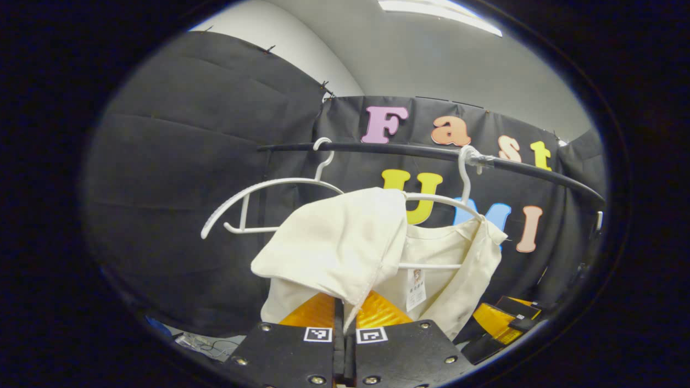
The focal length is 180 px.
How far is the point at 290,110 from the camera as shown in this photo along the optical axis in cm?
105.1

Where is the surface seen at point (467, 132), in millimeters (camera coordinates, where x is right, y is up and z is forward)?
(770, 442, 839)

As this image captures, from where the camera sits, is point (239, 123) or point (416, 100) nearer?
point (239, 123)

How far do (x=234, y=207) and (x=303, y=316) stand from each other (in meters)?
0.912

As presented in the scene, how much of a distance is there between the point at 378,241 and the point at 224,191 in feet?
2.866

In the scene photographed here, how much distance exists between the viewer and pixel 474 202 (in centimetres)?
77.0

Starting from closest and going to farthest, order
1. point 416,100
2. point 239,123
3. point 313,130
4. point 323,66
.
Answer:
point 239,123 < point 416,100 < point 313,130 < point 323,66

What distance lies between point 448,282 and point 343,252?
23.7cm

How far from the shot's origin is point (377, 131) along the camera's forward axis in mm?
1081

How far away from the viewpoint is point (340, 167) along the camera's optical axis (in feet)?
3.584

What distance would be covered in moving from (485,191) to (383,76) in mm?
2525

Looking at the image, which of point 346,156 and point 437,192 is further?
point 346,156

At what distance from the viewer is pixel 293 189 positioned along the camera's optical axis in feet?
3.718

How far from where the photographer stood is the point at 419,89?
2184 mm

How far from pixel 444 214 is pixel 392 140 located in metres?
0.594

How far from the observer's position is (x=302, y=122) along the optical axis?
115.7 cm

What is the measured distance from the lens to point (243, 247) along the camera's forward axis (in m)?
0.839

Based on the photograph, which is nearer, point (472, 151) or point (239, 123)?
point (472, 151)

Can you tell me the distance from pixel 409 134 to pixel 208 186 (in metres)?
1.172

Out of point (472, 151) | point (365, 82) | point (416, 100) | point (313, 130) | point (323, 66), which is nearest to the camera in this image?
point (472, 151)

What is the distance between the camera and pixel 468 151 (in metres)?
0.194

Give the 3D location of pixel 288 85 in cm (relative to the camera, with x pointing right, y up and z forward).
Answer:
(-40.3, 88.6, 99.0)

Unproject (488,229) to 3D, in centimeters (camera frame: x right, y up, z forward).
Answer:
(21.3, -5.9, 19.0)
